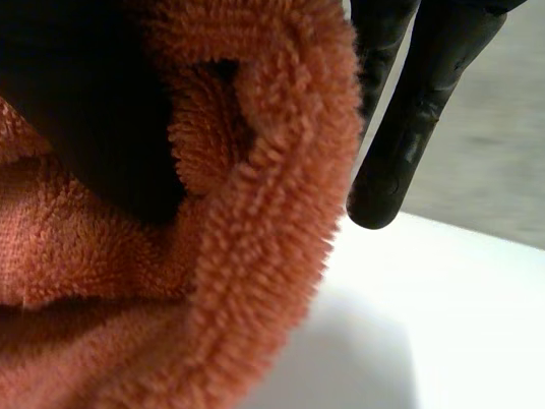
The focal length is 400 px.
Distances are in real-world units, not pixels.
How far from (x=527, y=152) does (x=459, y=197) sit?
0.088 meters

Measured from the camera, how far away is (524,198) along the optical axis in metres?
0.493

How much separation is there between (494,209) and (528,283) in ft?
0.545

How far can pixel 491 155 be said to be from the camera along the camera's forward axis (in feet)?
1.614

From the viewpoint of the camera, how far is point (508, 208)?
499 mm

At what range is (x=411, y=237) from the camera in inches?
16.08

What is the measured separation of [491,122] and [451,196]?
9.7 centimetres

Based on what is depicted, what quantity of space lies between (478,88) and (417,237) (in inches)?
8.03

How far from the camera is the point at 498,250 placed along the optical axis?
0.431m

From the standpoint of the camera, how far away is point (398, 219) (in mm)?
473

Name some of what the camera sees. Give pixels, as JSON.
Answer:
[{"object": "towel", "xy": [263, 230]}]

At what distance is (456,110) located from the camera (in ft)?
1.613

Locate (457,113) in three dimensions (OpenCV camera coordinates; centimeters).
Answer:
(22.0, -10.8, 49.2)

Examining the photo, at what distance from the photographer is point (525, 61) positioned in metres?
0.463

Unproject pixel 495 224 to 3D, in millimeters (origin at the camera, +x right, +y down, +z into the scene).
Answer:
(275, 25, 507)
